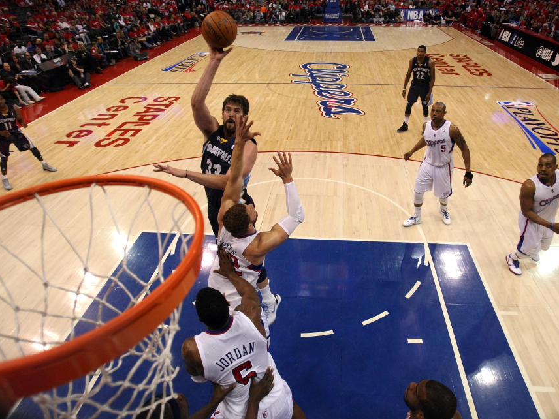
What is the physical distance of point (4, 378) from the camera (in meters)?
1.11

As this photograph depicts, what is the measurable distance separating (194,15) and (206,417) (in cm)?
2489

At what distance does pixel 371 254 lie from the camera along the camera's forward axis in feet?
15.8

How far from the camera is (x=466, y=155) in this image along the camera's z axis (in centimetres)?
470

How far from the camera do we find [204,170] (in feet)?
12.3

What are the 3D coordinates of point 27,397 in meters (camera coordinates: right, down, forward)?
(-0.91, 0.68, 1.32)

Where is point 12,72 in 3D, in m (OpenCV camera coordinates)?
(-8.61, -4.44, 11.78)

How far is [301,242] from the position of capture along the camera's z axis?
5.08m

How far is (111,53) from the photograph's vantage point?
15.2m

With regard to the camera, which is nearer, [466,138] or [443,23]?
[466,138]

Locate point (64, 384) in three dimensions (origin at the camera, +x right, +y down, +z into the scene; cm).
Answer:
(-80, 66, 136)

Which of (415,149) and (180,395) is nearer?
(180,395)

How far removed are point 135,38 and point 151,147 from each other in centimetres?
1141

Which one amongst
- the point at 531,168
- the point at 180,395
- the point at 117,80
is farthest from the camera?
the point at 117,80

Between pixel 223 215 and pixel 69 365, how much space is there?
180cm

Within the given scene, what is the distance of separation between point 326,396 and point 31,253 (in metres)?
4.43

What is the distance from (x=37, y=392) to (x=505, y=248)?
527 centimetres

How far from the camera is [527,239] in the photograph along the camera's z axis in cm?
412

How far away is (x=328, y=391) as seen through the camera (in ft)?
10.8

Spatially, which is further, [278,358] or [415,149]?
[415,149]

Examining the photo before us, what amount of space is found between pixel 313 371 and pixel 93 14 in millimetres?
23757

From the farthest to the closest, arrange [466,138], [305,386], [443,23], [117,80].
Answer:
[443,23] → [117,80] → [466,138] → [305,386]

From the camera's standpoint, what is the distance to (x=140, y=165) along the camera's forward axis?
7246mm
